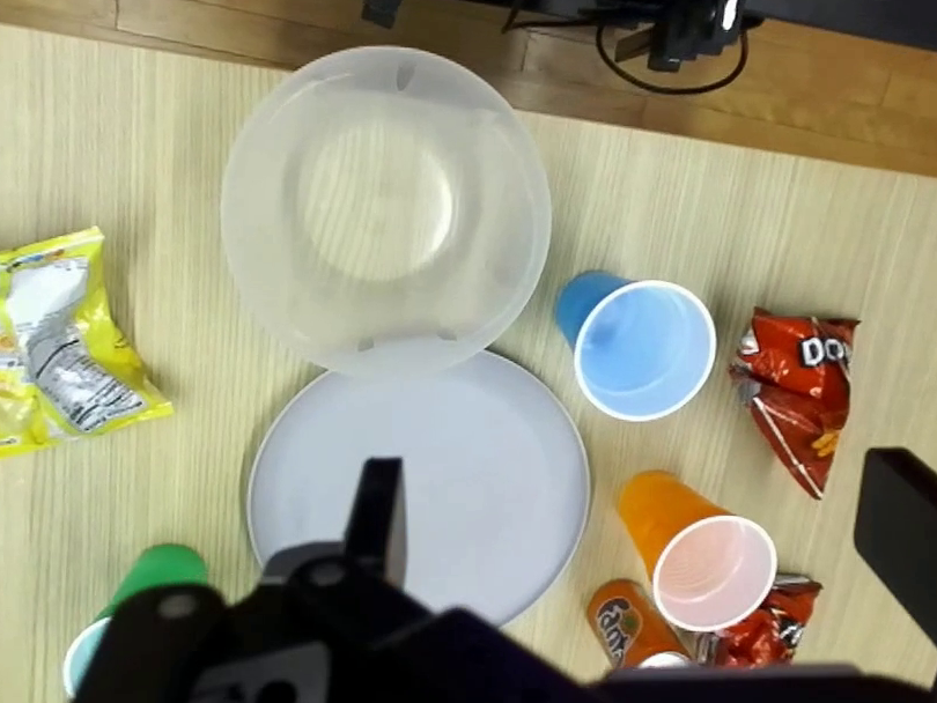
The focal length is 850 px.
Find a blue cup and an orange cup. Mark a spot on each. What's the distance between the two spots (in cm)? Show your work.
Blue cup: at (641, 349), depth ≈ 60.4 cm
Orange cup: at (693, 547), depth ≈ 63.7 cm
Gap across the image ≈ 15.4 cm
Depth gap = 63.7 - 60.4 = 3.3 cm
Total distance = √(gap across the image² + depth gap²) = √(15.4² + 3.3²) = 15.7 cm
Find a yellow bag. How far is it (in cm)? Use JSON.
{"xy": [43, 342], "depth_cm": 53.2}
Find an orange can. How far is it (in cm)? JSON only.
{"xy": [619, 621], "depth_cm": 68.3}
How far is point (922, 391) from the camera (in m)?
0.722
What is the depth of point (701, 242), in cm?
64.6
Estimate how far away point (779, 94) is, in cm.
140.9
